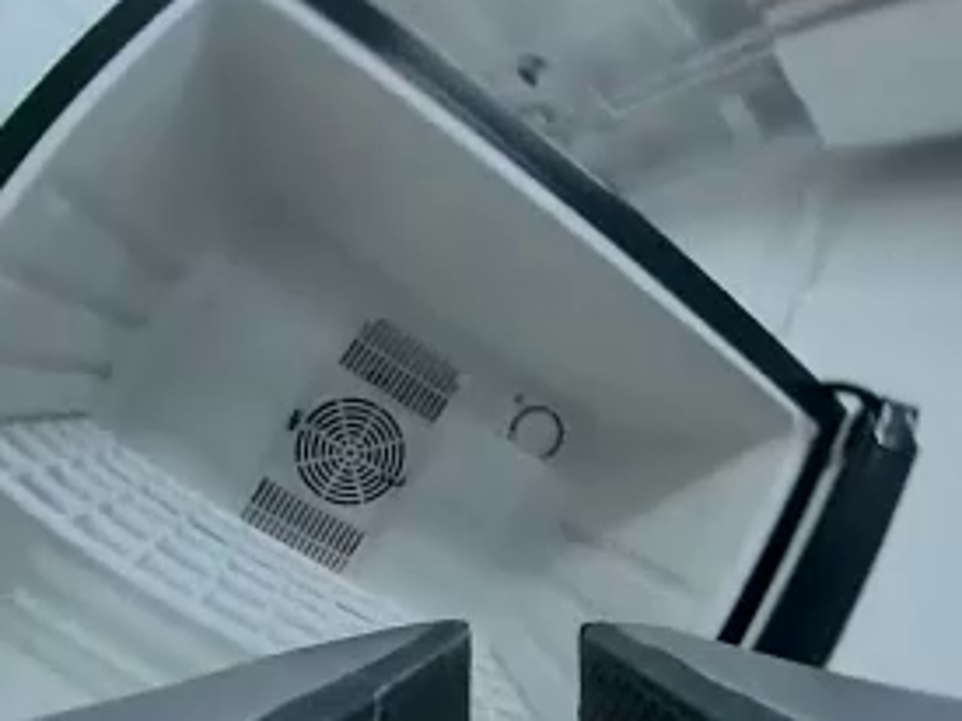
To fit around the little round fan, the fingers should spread 81 mm.
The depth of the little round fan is 376 mm.
